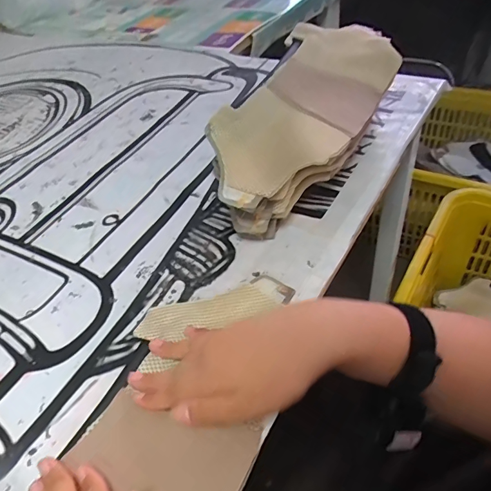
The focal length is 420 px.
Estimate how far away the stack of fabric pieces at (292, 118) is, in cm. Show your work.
Edges: (379, 32), (223, 203)
Physical size ~ 26.6 cm
Apparent size = sqrt((379 - 223)**2 + (203 - 32)**2) = 231 px
Distance from the camera = focal length * physical size / apparent size = 420 * 26.6 / 231 = 48.4 cm
